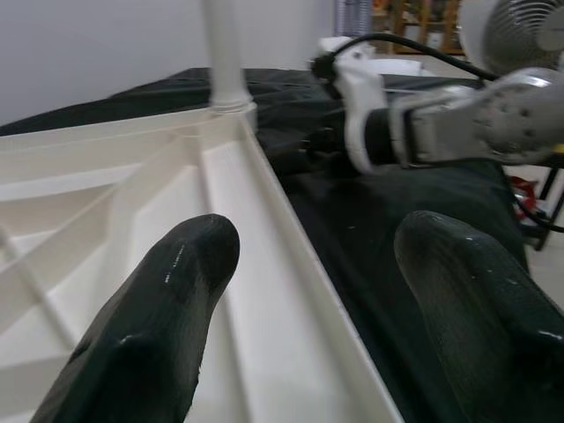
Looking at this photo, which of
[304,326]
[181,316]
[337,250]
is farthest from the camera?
[337,250]

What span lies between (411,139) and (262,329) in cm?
18.2

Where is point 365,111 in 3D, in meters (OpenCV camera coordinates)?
(0.065, -0.079, 0.295)

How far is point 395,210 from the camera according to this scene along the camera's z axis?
330 millimetres

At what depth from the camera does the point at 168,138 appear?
0.370 m

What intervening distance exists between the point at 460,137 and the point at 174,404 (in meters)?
0.255

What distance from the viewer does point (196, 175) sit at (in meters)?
0.358

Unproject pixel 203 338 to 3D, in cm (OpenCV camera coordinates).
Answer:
(-1.8, 2.9, 7.8)

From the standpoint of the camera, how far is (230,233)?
0.315ft

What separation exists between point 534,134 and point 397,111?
0.094m

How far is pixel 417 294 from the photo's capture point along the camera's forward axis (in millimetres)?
94

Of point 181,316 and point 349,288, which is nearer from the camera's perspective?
point 181,316

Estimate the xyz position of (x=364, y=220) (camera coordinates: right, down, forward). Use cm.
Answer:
(7.0, 1.2, 32.0)

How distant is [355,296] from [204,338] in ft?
0.570

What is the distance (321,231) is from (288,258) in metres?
0.069

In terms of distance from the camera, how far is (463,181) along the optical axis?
14.34 inches

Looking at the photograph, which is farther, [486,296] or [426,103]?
[426,103]

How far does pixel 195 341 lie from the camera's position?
0.230ft

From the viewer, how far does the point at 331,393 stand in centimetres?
16.4

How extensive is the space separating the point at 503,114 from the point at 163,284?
0.243 metres

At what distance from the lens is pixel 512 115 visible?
226 mm

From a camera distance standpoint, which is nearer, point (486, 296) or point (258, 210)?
point (486, 296)

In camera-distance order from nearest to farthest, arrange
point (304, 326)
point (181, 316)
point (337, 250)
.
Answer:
1. point (181, 316)
2. point (304, 326)
3. point (337, 250)
